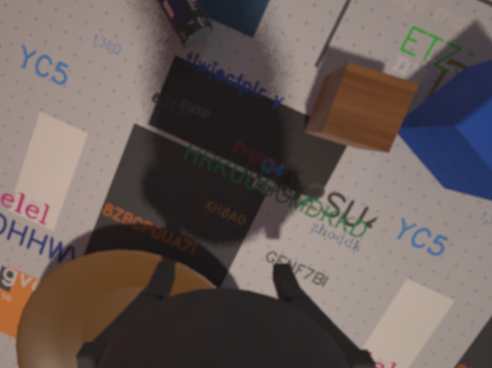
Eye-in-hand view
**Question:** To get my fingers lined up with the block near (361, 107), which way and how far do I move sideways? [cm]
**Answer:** right 6.2 cm

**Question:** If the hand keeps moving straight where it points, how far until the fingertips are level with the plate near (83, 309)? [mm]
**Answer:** 25 mm

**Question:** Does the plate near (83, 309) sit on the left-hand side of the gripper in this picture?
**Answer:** yes

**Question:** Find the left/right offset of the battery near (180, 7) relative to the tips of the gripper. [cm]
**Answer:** left 2.2 cm

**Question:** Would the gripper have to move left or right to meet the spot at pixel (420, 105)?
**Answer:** right

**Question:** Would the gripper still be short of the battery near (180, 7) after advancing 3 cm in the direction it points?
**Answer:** no

